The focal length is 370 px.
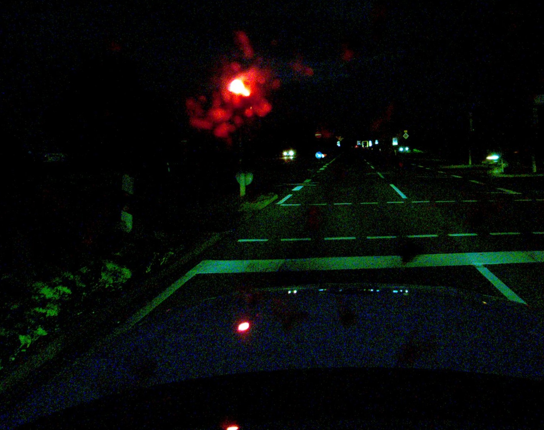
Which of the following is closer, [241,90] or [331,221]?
[331,221]

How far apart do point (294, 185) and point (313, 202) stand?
500cm

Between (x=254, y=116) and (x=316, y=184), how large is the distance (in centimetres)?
523

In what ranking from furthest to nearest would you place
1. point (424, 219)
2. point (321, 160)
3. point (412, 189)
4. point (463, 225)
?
point (321, 160) → point (412, 189) → point (424, 219) → point (463, 225)

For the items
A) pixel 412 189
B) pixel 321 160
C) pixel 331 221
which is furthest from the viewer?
pixel 321 160

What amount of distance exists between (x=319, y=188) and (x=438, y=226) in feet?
23.4

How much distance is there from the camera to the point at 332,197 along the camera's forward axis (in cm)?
1096

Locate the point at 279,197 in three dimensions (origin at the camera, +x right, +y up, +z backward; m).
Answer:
(0.22, 0.52, -11.45)

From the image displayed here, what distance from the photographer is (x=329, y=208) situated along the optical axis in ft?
30.0

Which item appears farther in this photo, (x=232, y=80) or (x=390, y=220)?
(x=232, y=80)

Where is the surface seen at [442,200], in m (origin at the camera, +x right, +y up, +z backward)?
(4.63, 0.31, -9.54)

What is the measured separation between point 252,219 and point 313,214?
4.41 ft

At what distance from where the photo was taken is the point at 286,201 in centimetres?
1060

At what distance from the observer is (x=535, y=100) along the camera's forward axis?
48.8ft

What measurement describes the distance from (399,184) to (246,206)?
6698 millimetres

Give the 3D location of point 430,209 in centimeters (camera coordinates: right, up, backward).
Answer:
(368, 6, -823)

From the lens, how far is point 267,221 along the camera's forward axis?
7892 millimetres

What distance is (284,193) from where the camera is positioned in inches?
497

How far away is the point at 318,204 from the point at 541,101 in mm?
13265

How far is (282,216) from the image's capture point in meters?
8.49

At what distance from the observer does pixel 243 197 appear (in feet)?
35.7

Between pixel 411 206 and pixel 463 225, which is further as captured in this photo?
pixel 411 206

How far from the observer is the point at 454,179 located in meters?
15.2
